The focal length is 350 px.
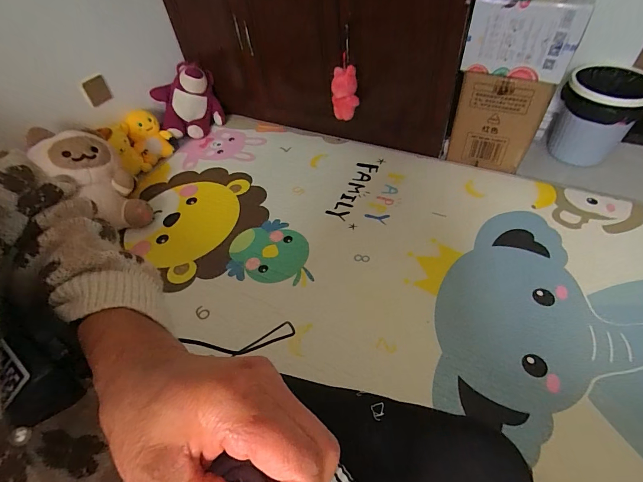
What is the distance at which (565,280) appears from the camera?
0.94 metres

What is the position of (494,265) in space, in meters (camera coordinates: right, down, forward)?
(0.495, 0.072, 0.977)

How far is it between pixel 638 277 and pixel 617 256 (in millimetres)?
73

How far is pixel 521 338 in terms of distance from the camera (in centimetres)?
83.4

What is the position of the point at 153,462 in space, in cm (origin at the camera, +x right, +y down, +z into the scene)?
(-6.6, 8.7, 13.3)

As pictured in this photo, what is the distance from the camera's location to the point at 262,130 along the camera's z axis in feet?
4.95

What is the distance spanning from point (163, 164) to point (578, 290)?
1458mm

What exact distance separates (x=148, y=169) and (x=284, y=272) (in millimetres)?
803

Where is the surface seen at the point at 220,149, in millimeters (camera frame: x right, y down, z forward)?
(-418, -374, 1449)

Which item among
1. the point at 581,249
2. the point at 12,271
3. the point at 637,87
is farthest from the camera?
the point at 637,87

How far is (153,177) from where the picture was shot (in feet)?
4.54

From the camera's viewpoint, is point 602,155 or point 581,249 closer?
point 581,249

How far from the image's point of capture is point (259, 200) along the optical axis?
1266mm

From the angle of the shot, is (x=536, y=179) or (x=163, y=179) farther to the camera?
(x=163, y=179)

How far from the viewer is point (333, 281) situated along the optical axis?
100.5cm

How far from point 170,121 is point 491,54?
1239mm

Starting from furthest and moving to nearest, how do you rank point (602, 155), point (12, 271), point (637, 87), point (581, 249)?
1. point (602, 155)
2. point (637, 87)
3. point (581, 249)
4. point (12, 271)

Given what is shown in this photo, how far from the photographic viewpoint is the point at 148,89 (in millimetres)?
1447

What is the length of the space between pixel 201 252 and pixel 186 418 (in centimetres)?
106.0

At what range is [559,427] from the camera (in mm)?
705

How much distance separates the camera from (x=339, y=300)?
96.7 cm

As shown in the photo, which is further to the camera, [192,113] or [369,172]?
[192,113]

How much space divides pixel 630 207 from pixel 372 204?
81.2cm
